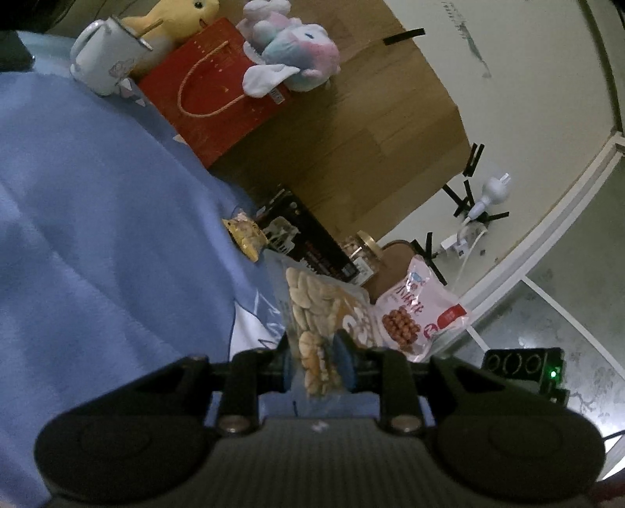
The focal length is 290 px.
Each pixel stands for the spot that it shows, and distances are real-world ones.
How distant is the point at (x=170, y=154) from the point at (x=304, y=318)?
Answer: Approximately 29.2 centimeters.
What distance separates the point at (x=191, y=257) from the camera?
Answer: Approximately 22.5 centimeters.
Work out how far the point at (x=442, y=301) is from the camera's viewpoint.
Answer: Approximately 71.5 centimeters.
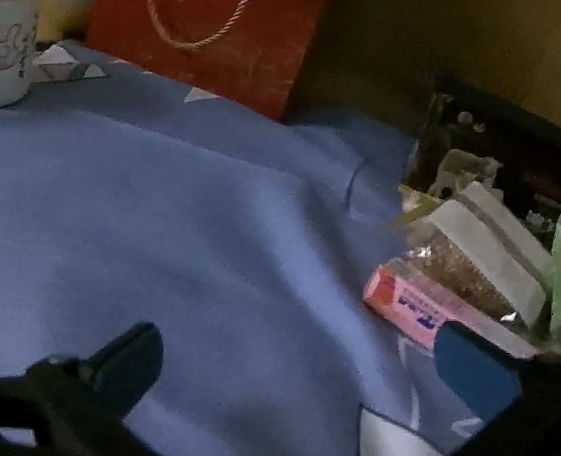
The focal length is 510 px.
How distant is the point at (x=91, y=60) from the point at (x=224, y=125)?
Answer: Approximately 14.2 centimeters.
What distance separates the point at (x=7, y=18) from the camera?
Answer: Approximately 27.7 centimeters.
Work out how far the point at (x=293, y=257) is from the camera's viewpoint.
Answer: Approximately 25.7 centimeters.
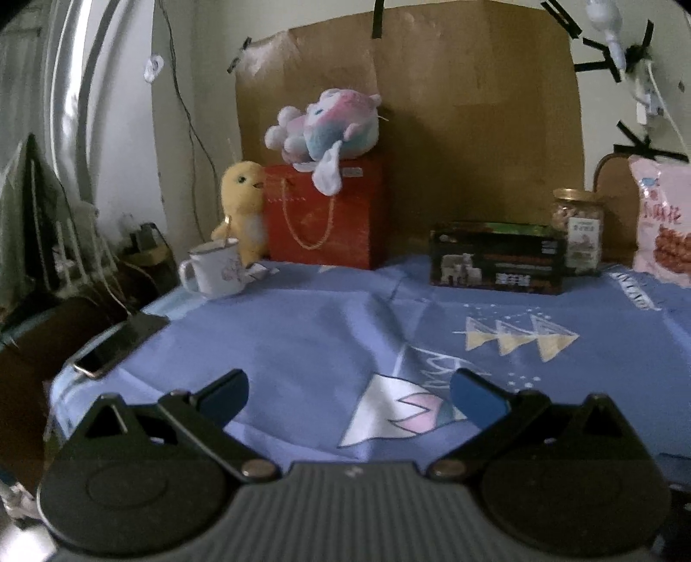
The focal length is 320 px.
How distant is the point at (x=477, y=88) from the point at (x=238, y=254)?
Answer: Approximately 51.7 centimeters.
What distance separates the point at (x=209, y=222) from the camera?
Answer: Approximately 77.0 centimeters.
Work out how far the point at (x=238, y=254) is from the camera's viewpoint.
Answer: Approximately 48.9 centimeters.
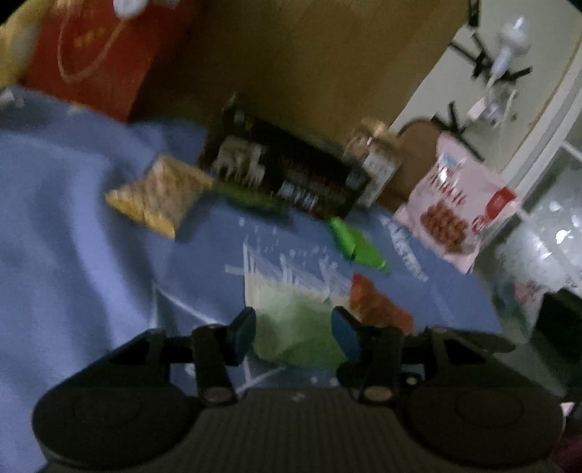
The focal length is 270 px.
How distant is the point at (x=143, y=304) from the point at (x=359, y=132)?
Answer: Approximately 42.5 centimeters.
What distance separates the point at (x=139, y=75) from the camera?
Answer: Approximately 23.1 centimeters.
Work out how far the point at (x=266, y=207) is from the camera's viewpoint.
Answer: Approximately 27.6 centimeters.
